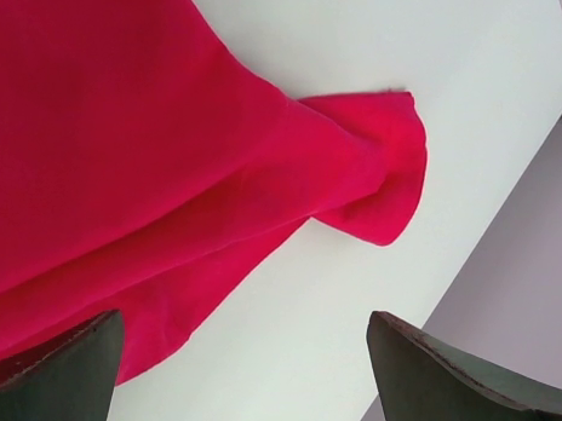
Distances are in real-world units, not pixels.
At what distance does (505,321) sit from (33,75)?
15.46 inches

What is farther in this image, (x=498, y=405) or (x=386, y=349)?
(x=386, y=349)

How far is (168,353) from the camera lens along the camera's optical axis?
239 millimetres

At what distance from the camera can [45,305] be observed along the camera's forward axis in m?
0.177

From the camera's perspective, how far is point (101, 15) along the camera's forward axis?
17.8 centimetres

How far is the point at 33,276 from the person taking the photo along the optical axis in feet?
0.580

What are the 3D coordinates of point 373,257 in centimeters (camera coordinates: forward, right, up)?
(34.0, 6.5, -3.3)

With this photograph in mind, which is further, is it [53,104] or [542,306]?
[542,306]

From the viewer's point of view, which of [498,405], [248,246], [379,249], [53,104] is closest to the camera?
[498,405]

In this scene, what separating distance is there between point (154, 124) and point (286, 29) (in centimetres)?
8.3

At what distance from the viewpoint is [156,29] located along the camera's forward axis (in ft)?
0.629

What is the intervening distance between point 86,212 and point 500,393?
0.527ft

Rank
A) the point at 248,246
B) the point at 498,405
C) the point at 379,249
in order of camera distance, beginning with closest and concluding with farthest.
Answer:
the point at 498,405 → the point at 248,246 → the point at 379,249

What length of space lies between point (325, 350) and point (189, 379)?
112 mm

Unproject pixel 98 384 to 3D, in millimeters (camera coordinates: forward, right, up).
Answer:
(117, -47, -45)

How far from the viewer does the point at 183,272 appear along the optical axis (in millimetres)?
231

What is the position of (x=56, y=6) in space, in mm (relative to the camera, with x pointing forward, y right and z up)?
(169, -81, 74)

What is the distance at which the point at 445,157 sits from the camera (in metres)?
0.349

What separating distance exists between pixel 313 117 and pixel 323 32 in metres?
0.049

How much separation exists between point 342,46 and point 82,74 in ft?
0.452

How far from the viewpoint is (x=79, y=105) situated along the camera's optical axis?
0.184m

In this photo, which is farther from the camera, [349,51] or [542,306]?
[542,306]

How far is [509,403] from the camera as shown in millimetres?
72
